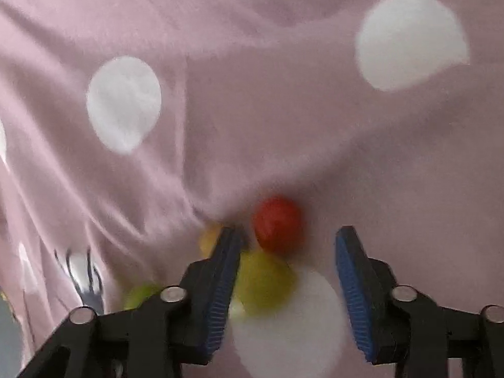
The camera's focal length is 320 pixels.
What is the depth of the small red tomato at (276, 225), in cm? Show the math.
Physical span ≈ 2.8 cm
Endpoints: (250, 223), (305, 228)
Apparent span = √((305 − 250)² + (228 − 223)²) = 55 px
Depth = focal length × physical span / apparent span = 320 × 2.8 / 55 = 16.3 cm
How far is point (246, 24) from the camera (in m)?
0.179
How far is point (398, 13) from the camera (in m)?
0.161
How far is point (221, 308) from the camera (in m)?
0.082
